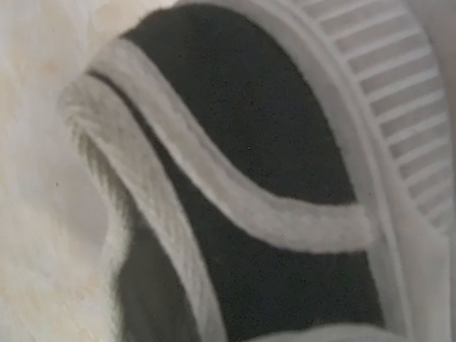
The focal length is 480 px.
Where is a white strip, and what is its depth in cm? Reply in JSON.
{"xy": [271, 213], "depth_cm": 8.4}
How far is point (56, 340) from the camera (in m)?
0.37
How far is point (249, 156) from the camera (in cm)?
8.6
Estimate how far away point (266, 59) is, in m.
0.09
